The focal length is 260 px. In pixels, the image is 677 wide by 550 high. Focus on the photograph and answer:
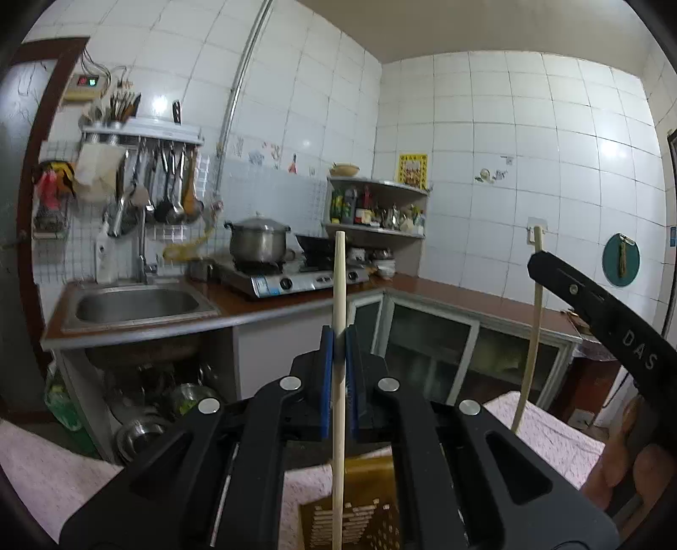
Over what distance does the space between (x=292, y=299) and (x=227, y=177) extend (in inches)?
28.60

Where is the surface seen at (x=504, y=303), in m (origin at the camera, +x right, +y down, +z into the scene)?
(0.976, 0.201, 1.308)

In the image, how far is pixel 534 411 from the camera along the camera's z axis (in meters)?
0.364

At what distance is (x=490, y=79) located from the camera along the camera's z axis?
53.12 inches

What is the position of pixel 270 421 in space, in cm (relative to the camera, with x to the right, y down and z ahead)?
(-1.8, 4.1, 6.0)

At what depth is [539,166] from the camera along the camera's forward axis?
4.110 feet

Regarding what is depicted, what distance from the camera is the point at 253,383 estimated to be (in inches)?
34.78

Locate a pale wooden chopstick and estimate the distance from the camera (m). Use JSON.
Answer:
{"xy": [338, 296], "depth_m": 0.139}

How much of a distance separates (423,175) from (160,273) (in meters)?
1.824

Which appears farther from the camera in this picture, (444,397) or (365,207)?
(365,207)

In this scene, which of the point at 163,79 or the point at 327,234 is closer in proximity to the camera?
the point at 163,79

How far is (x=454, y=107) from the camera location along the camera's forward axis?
1588 mm

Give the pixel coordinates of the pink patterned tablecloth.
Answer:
(550, 435)

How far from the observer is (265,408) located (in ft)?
0.216

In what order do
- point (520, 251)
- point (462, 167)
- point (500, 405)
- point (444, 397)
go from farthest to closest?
point (462, 167)
point (520, 251)
point (444, 397)
point (500, 405)

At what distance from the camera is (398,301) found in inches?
54.33

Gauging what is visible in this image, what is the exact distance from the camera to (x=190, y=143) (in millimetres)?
918

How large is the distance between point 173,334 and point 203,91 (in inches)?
44.61

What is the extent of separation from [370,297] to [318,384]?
1.264 m
